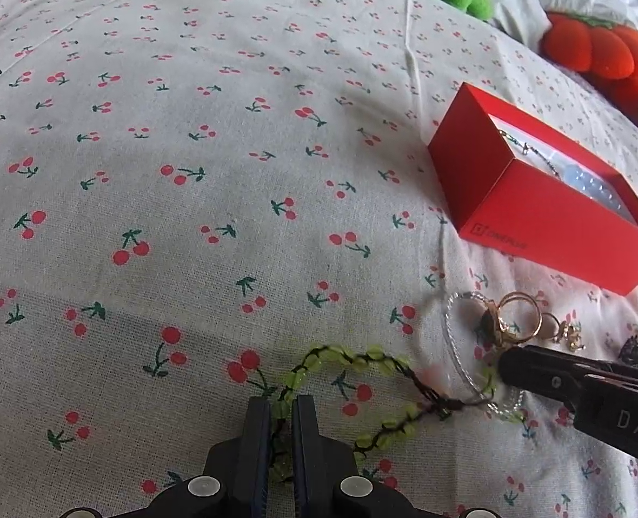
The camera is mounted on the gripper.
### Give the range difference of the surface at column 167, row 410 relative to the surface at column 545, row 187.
Approx. -0.079 metres

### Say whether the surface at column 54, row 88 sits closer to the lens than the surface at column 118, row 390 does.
No

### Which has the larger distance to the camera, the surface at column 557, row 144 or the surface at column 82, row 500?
The surface at column 557, row 144

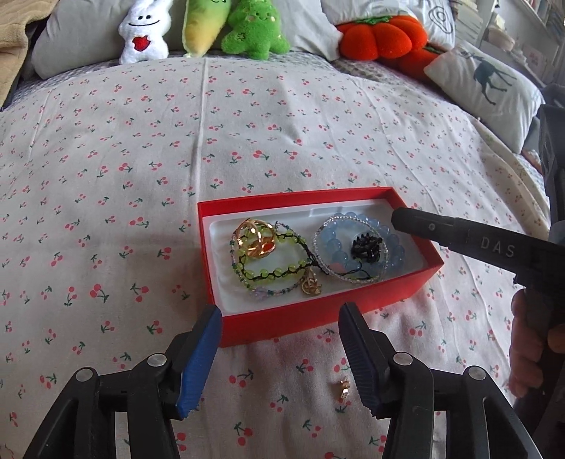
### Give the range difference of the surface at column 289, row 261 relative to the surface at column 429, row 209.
Approx. -0.118 metres

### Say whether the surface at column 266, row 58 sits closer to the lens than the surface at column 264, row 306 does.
No

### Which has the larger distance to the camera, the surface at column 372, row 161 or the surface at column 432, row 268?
The surface at column 372, row 161

